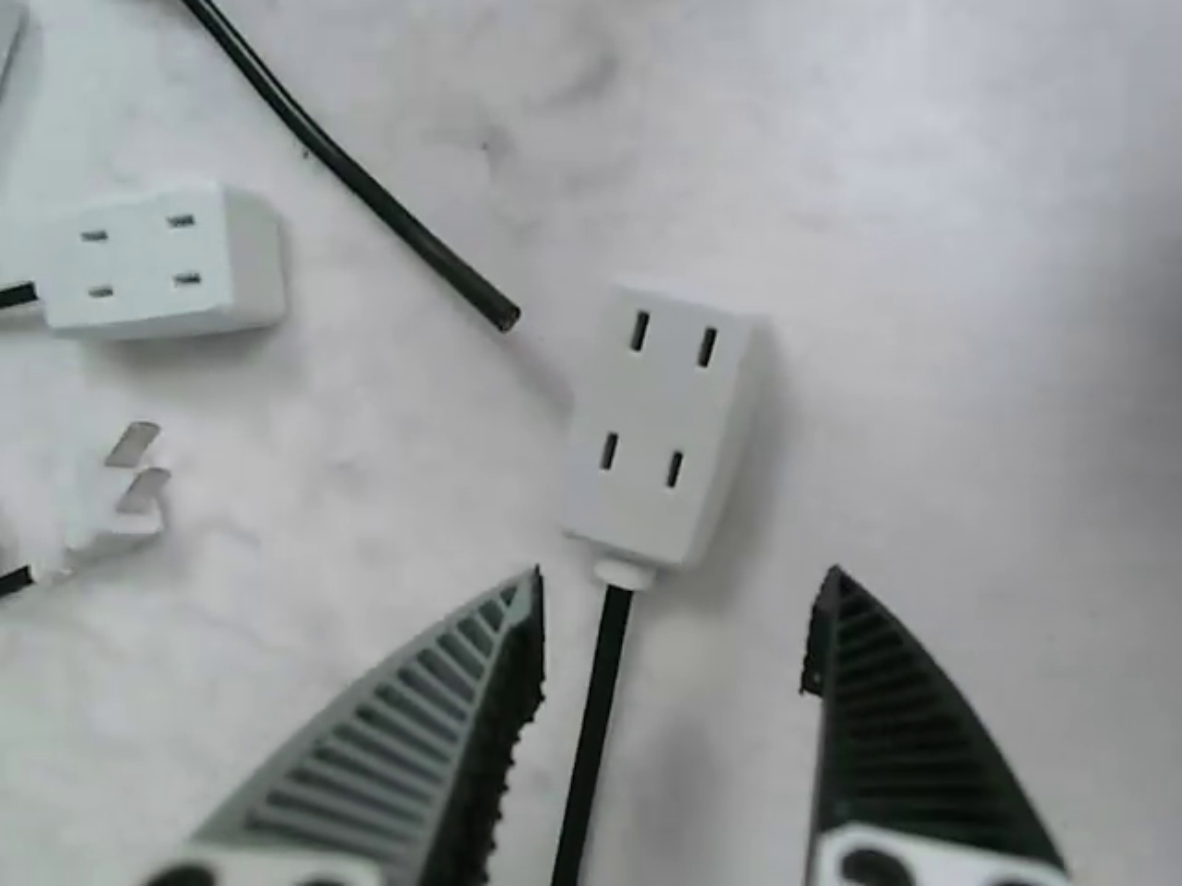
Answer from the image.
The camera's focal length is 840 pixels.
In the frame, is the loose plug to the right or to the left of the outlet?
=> left
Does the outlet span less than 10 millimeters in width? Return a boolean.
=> false
